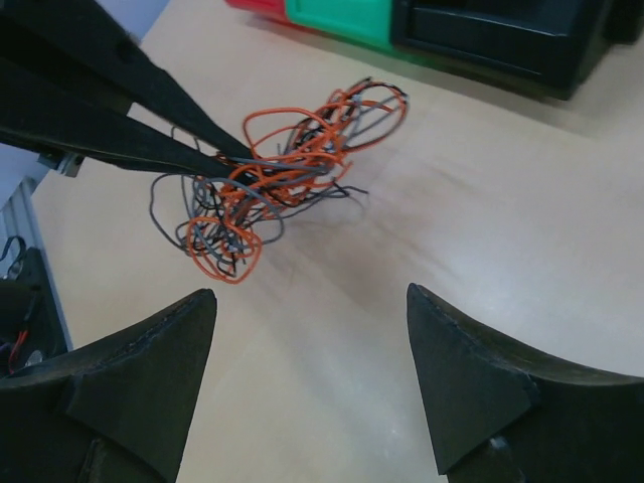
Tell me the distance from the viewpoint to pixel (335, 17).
The depth of pixel (335, 17) is 28.9 centimeters.
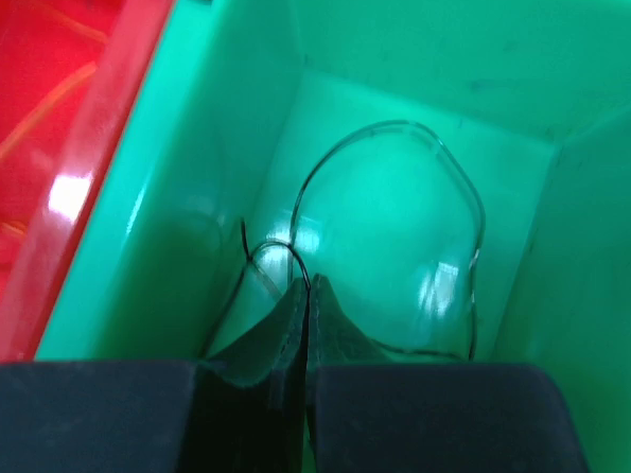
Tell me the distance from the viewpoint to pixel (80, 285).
The depth of pixel (80, 285) is 8.1 centimeters.
